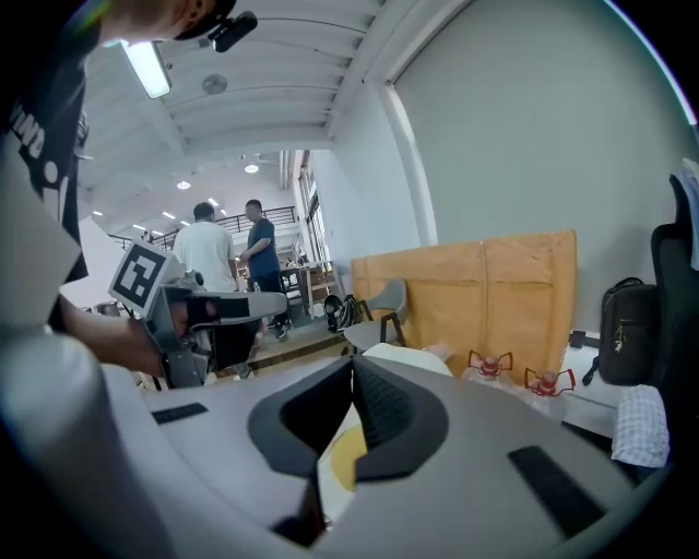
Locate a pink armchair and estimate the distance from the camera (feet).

Pink armchair not found.

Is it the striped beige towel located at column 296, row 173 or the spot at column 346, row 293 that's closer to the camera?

No striped beige towel in this image.

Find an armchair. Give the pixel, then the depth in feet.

column 390, row 298, 4.5 feet

